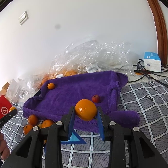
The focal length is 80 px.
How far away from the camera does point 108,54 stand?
0.34 meters

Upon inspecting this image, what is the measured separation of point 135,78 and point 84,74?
0.660 feet

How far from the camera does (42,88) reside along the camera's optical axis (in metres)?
0.35

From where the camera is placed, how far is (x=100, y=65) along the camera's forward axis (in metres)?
0.34

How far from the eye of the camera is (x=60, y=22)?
0.33 meters

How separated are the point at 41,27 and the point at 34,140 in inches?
21.24

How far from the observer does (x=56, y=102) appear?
0.27 meters

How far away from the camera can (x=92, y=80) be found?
31.2 centimetres

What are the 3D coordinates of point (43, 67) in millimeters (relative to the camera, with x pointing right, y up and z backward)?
(-284, 120, -504)

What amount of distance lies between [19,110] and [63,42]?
44.1 centimetres

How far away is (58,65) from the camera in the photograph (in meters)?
0.42

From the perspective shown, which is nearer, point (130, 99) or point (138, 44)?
point (130, 99)

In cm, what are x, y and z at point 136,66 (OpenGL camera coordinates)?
(25.8, 9.1, -32.6)

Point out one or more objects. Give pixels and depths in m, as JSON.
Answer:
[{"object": "small orange", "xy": [51, 86], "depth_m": 0.358}, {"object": "purple towel", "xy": [74, 89], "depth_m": 0.309}, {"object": "red fruit", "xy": [95, 98], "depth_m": 0.209}]

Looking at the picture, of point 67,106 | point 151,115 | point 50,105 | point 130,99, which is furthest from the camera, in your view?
point 50,105

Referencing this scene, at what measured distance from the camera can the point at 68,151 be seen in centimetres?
12.5

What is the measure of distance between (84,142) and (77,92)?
0.590 ft

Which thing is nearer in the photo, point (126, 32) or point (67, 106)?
point (67, 106)
